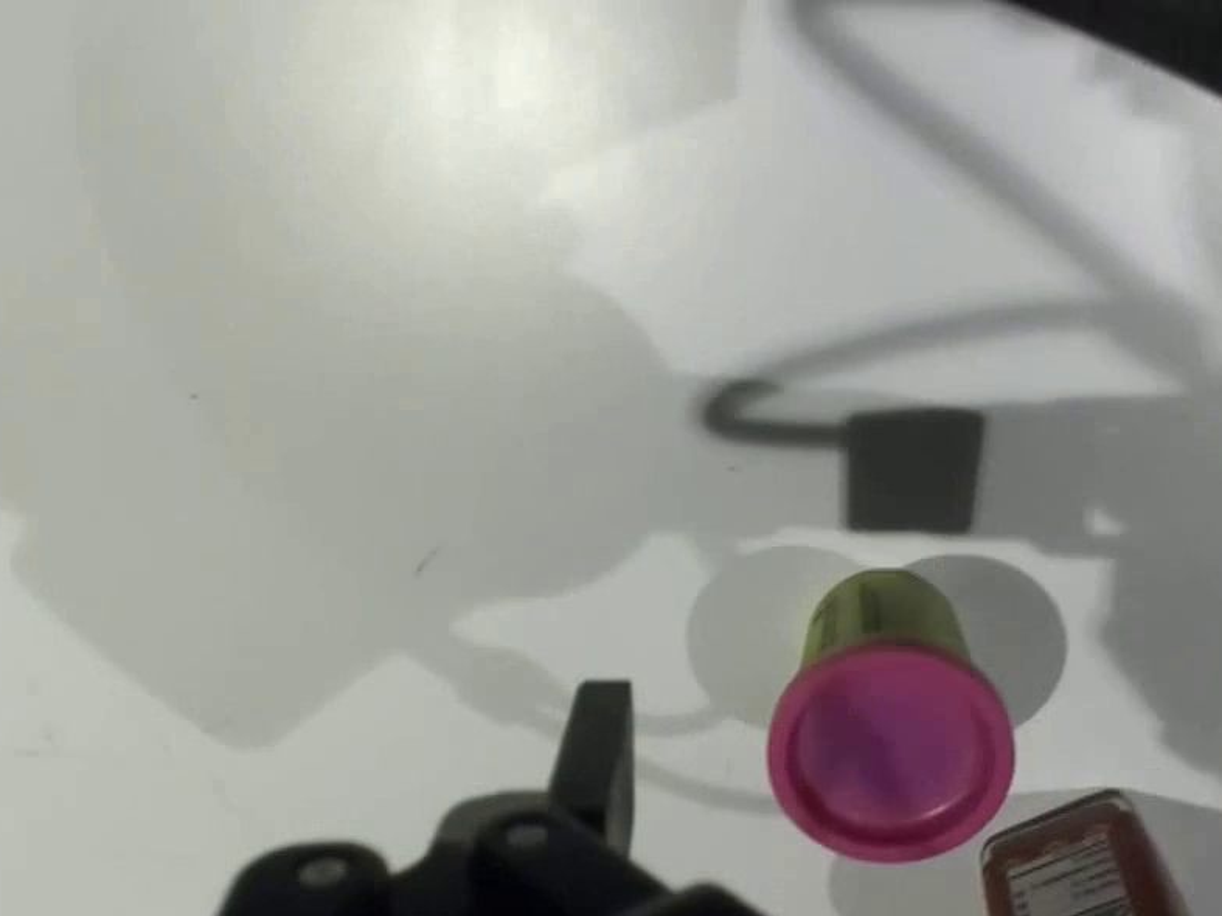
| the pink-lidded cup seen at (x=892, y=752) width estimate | 5.0 centimetres. |
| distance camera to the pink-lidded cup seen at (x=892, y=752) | 23.9 centimetres. |
